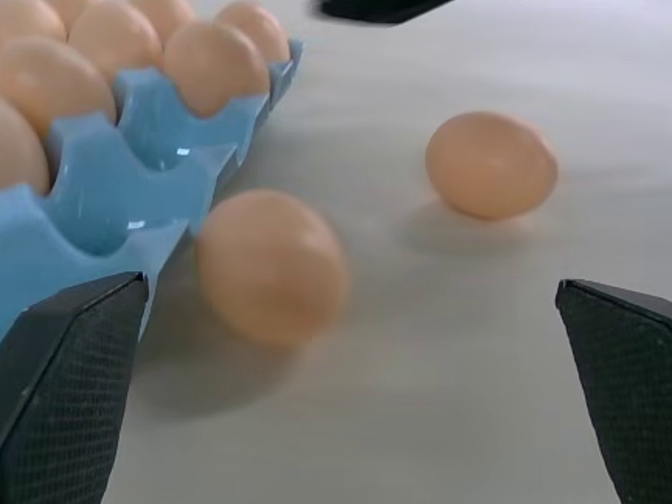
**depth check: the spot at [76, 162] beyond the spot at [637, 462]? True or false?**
true

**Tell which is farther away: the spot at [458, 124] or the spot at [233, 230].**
the spot at [458, 124]

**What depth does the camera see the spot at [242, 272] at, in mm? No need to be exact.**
approximately 164 millimetres

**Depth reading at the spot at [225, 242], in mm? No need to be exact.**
approximately 168 millimetres

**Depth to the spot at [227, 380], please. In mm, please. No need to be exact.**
approximately 166 millimetres

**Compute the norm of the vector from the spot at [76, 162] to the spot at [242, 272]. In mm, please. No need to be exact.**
approximately 70 millimetres

